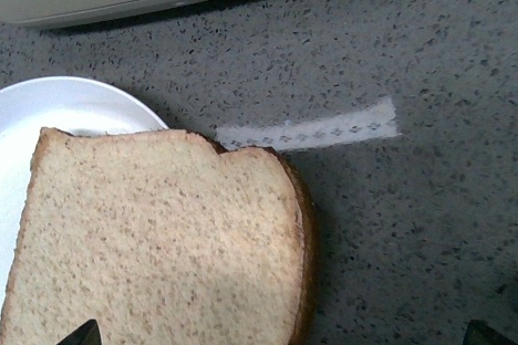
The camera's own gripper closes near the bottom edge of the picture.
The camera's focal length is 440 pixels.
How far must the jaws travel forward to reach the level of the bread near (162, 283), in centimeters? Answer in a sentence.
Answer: Looking down the gripper's axis, the fingertips are behind the bread near (162, 283) by 4.6 centimeters.
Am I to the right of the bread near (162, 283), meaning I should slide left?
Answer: Yes
